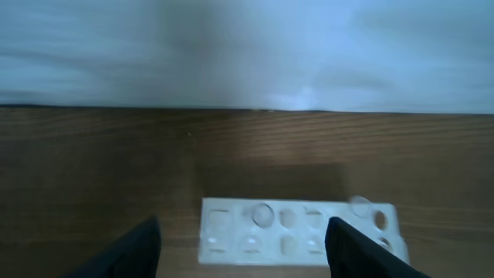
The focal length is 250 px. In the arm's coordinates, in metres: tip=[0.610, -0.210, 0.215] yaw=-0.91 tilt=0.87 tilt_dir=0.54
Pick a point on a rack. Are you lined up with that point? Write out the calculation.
Rack: at (297, 231)
Where the gripper would land if it went straight down: (228, 238)
Offset right in the picture ≈ 0.058 m
Offset up in the picture ≈ 0.008 m
Picture right, in the arm's axes = (cos(yaw), sin(yaw)) = (cos(-0.91), sin(-0.91)) = (0.614, -0.790)
Picture up, in the arm's axes = (-sin(yaw), cos(yaw)) = (0.790, 0.614)
Move = offset right × picture right + offset up × picture up = 0.058 × (0.614, -0.790) + 0.008 × (0.790, 0.614) = (0.042, -0.041) m
Goal = tip + move = (0.610, -0.210) + (0.042, -0.041) = (0.652, -0.251) m
Distance to move = √(0.042² + (-0.041)²) = 0.059 m
Lined up (within 0.02 m)? 0.059 ≥ 0.02, so no
